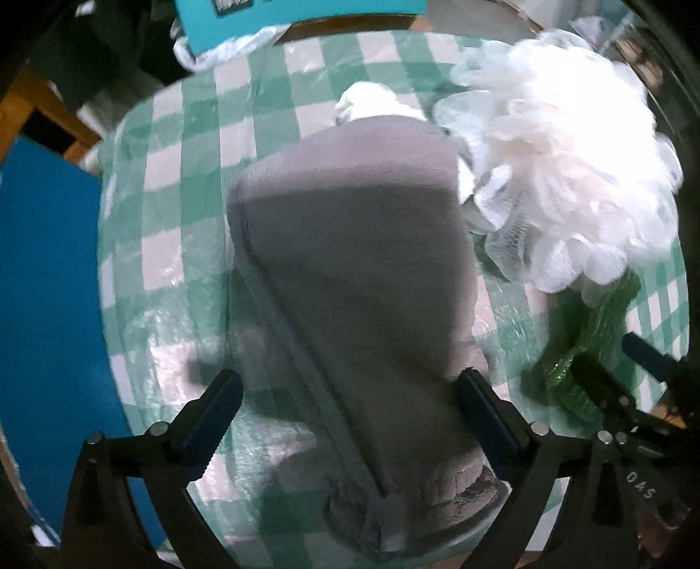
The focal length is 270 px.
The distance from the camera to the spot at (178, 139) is 13.8 centimetres.
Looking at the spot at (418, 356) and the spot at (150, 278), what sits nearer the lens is the spot at (418, 356).
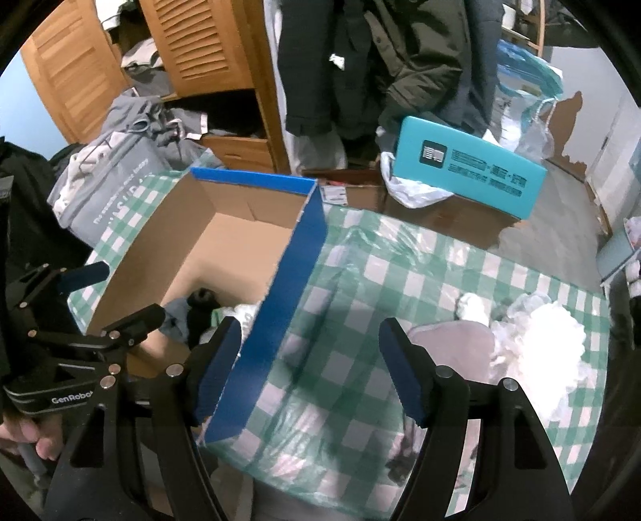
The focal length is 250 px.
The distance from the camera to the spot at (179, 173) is 59.9 centimetres.
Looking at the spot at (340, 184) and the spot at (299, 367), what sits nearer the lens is the spot at (299, 367).
